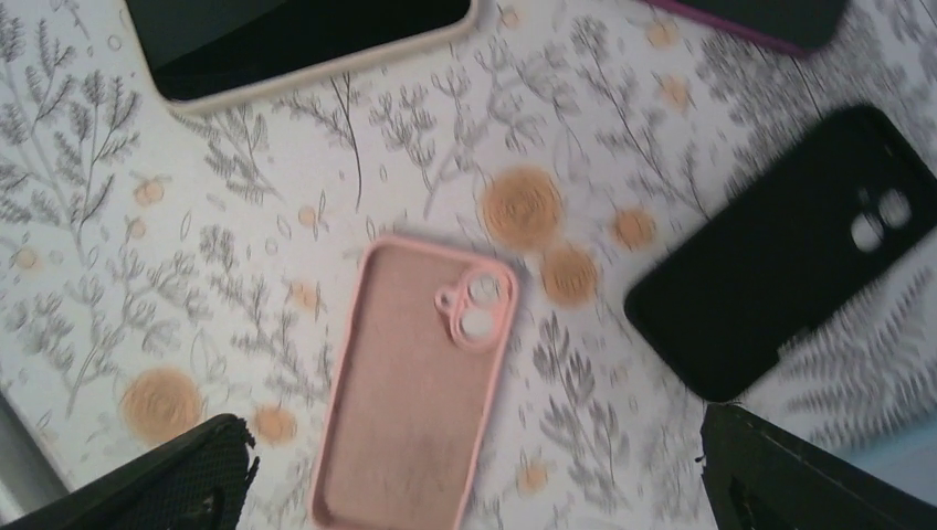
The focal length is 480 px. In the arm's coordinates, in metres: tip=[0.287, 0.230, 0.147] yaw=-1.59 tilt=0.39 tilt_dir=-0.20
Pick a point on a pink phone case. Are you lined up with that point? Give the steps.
Pink phone case: at (403, 364)
Going straight down, the gripper lands at: (462, 322)
Offset right in the image ≈ -0.030 m
Offset up in the image ≈ -0.021 m
Image right, in the arm's axes = (cos(yaw), sin(yaw)) = (cos(-1.59), sin(-1.59)) = (-0.019, -1.000)
Image up, in the arm's axes = (-sin(yaw), cos(yaw)) = (1.000, -0.019)
Move = offset right * image right + offset up * image up = -0.030 * (-0.019, -1.000) + (-0.021) * (1.000, -0.019) = (-0.020, 0.030) m
New position = tip + move = (0.287, 0.230) + (-0.020, 0.030) = (0.267, 0.260) m
Length of the move = sqrt((-0.020)^2 + 0.030^2) = 0.036 m
Lined up (within 0.02 m)? 0.036 >= 0.02, so no
